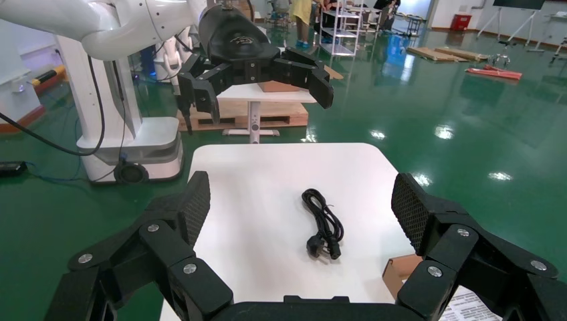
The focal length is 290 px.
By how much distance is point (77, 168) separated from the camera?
6.578ft

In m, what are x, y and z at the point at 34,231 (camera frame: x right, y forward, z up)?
(-1.327, 1.526, -0.359)

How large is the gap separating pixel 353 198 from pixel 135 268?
0.648m

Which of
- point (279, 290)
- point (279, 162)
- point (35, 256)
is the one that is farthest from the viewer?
point (35, 256)

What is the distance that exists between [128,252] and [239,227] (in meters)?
0.539

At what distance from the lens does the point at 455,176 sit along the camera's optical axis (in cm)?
208.7

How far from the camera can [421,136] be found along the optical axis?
2582 mm

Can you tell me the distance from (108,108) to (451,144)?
253.0 cm

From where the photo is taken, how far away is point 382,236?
0.607 meters

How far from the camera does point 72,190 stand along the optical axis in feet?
5.921

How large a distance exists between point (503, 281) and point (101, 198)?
80.36 inches

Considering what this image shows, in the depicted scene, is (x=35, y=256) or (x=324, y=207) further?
(x=35, y=256)

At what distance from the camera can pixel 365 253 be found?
0.570 m

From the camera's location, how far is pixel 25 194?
176.9cm

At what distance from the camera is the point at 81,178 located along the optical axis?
1909 mm

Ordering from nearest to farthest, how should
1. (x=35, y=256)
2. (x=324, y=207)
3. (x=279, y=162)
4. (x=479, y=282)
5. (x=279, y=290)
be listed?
(x=479, y=282) < (x=279, y=290) < (x=324, y=207) < (x=279, y=162) < (x=35, y=256)

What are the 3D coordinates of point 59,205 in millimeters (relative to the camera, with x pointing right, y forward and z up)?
(-1324, 1689, -245)

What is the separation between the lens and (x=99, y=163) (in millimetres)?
1781

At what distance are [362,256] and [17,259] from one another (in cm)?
167.1

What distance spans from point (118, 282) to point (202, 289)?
0.035 m

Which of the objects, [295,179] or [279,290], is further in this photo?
[295,179]

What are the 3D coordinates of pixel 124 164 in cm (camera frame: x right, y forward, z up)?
(-99.0, 178.0, -0.6)

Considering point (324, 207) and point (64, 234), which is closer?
point (324, 207)
